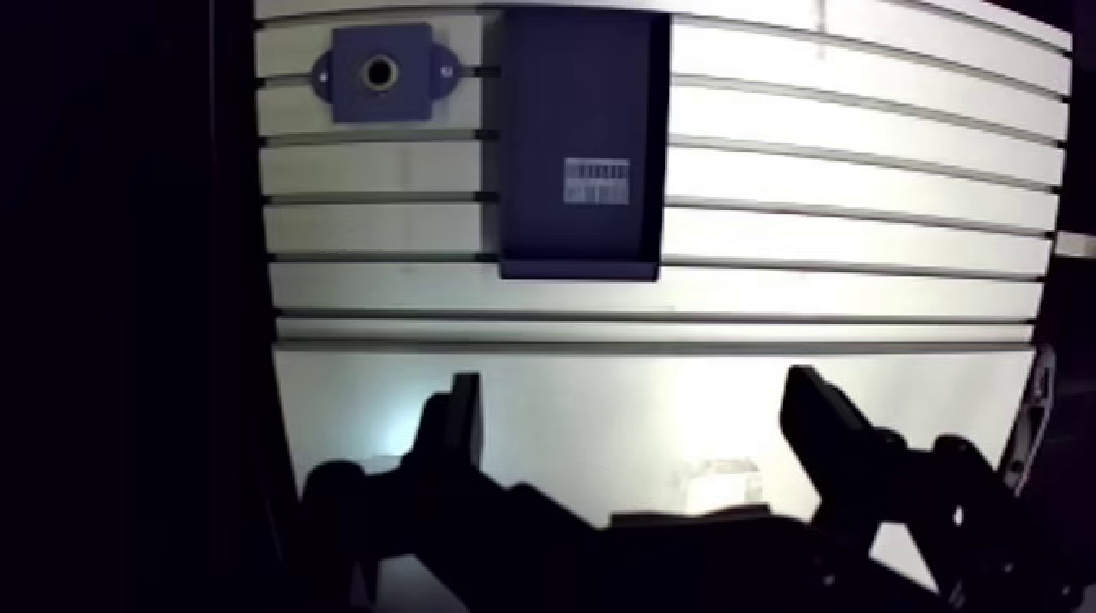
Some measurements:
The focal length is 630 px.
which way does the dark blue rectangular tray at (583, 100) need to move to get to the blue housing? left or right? left
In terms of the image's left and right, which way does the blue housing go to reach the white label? right
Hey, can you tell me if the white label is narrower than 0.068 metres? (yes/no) yes
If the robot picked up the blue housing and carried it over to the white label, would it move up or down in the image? down
